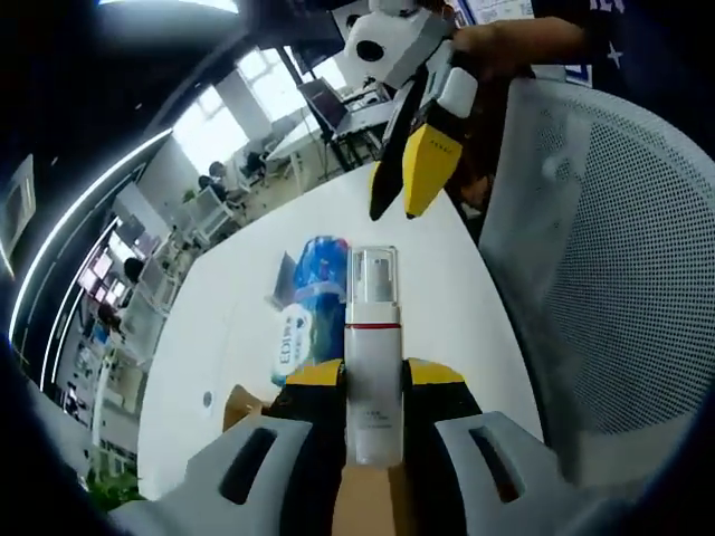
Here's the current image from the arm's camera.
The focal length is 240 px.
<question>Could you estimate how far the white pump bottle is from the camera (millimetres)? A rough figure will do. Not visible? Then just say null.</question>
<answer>approximately 104 mm</answer>
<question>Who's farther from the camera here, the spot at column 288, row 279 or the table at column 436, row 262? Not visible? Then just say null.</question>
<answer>the spot at column 288, row 279</answer>
